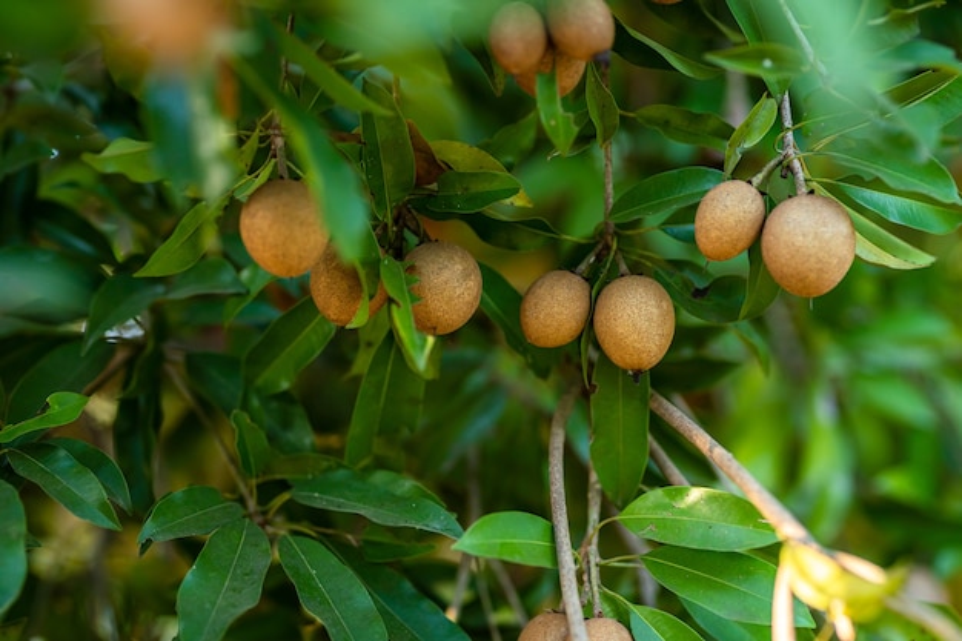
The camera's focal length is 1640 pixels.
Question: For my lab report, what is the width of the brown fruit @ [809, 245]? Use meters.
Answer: 0.055 m

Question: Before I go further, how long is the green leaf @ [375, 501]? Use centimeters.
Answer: 10.5 cm

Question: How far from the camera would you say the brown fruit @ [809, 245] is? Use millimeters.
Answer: 880 mm

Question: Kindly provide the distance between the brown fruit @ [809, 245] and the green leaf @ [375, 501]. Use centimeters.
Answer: 31.8 cm

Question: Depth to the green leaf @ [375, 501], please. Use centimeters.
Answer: 101.9 cm

